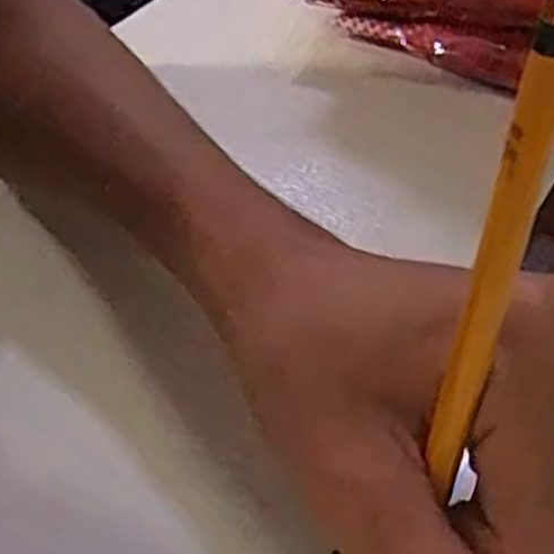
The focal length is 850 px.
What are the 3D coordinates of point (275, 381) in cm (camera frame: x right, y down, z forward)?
(0.0, 2.3, 18.7)

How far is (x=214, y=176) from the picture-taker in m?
0.256

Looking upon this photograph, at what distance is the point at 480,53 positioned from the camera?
40.0 centimetres

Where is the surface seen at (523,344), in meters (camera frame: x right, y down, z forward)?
(0.046, 0.013, 0.157)

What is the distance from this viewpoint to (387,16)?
16.56 inches

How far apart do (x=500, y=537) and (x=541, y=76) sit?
0.085 m

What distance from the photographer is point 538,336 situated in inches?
6.29

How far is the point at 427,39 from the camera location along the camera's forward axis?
1.360 ft

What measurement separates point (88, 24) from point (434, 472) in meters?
0.235

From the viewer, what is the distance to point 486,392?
0.517 feet

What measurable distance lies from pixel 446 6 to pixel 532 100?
0.297m

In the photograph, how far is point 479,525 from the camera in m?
0.158

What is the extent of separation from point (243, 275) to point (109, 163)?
0.281 feet

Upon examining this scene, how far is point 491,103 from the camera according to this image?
1.293 feet

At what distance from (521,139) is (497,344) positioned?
0.143 feet

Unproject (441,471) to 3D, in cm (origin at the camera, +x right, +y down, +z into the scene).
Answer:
(3.2, 3.8, 16.3)

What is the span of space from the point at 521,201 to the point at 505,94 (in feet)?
0.921

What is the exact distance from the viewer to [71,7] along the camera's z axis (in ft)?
1.083
